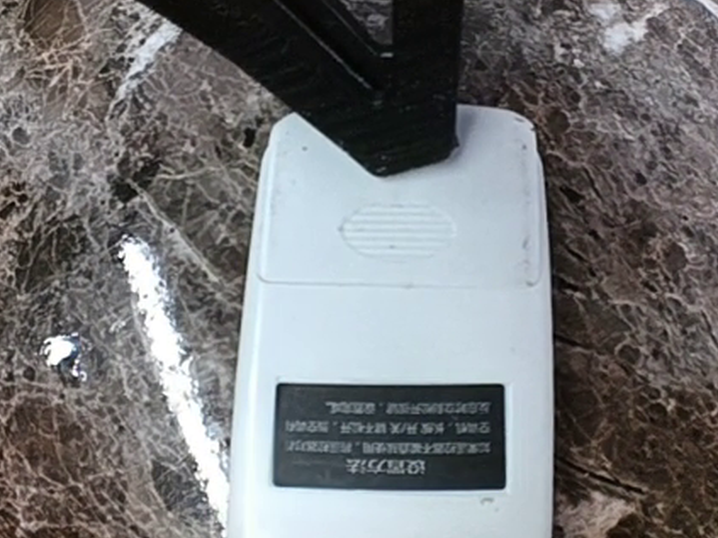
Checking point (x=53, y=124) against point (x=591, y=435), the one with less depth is point (x=591, y=435).
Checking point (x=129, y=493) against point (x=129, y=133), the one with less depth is point (x=129, y=493).
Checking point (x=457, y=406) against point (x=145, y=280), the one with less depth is point (x=457, y=406).
